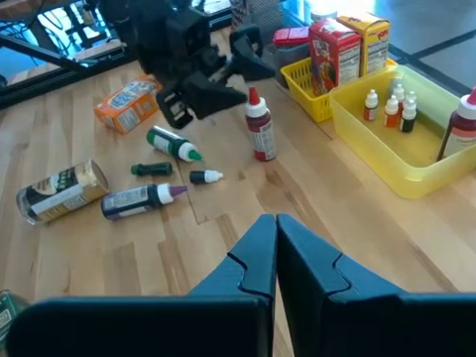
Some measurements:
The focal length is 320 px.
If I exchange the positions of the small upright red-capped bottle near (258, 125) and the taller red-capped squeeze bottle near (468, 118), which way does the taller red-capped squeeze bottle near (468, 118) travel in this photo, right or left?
left
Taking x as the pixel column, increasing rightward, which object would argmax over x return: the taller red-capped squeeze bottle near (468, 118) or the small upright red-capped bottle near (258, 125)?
the taller red-capped squeeze bottle
